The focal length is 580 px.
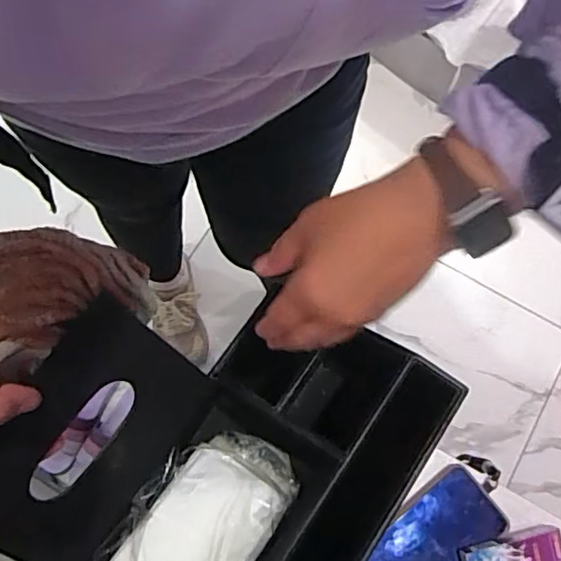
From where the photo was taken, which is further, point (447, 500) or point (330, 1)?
point (447, 500)

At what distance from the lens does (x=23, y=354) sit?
36.6 centimetres

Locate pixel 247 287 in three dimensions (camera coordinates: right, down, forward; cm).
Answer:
(-6.8, 1.6, 122.0)

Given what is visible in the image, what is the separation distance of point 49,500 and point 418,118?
1231 mm

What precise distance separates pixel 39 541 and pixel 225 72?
1.065 ft

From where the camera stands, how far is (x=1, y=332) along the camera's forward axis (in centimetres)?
36.2

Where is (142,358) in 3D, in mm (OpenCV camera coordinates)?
(-100, 57, 423)

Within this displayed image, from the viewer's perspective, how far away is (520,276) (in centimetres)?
125.2

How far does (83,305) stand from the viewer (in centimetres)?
39.4

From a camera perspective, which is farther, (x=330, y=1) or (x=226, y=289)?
(x=226, y=289)

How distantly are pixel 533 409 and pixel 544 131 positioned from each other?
99.8 centimetres

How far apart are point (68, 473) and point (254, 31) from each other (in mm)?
309

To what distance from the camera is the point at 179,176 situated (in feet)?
2.705

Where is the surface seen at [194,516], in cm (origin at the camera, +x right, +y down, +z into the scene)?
(-6.5, 18.0, 43.3)

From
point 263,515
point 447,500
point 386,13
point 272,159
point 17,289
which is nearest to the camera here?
point 386,13

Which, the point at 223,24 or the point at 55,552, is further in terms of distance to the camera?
the point at 55,552

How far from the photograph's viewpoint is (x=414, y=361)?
41.6 centimetres

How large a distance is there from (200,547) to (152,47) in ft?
1.153

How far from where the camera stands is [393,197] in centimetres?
32.2

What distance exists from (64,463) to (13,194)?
1.139 metres

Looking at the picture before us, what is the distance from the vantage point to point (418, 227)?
0.318 meters

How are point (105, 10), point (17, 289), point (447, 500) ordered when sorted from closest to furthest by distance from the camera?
point (105, 10) < point (17, 289) < point (447, 500)

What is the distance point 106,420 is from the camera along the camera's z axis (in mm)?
406
